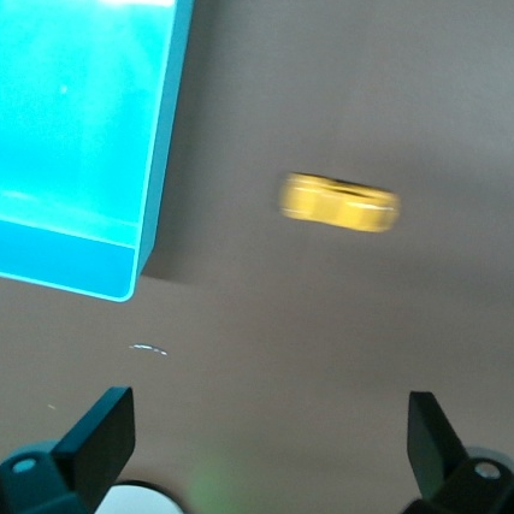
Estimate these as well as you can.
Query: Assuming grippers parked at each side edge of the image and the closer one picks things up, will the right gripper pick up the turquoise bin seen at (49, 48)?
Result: no
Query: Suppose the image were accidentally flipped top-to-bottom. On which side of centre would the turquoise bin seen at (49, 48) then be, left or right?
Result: left
